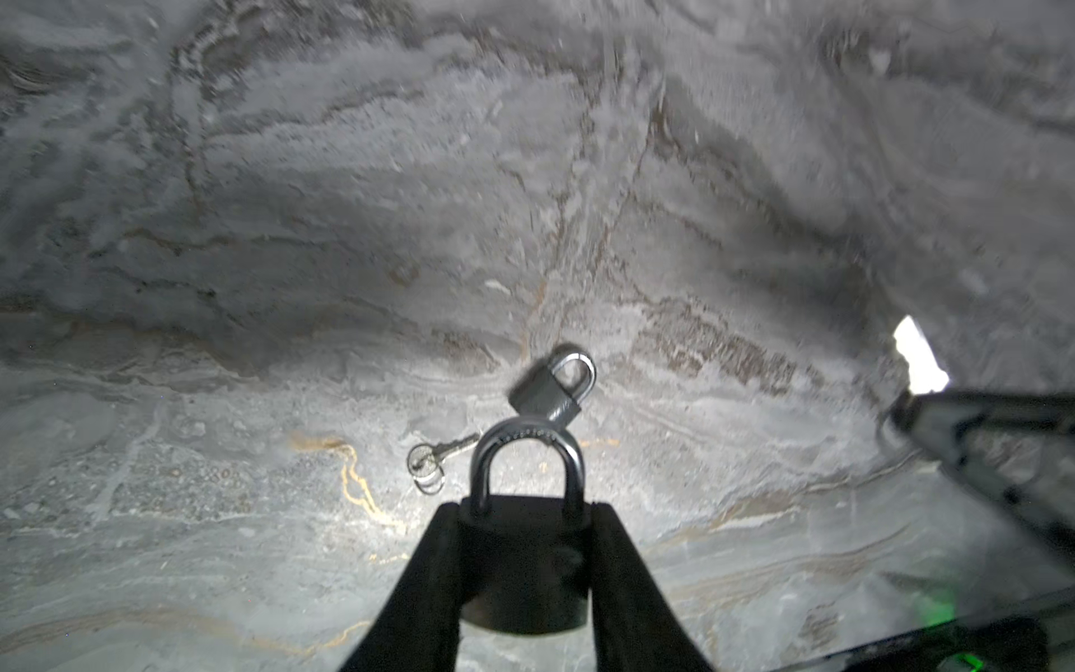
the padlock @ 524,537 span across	29 mm
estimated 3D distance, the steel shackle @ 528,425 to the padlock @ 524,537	22 mm
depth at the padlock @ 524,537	82 mm
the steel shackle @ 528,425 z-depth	85 mm
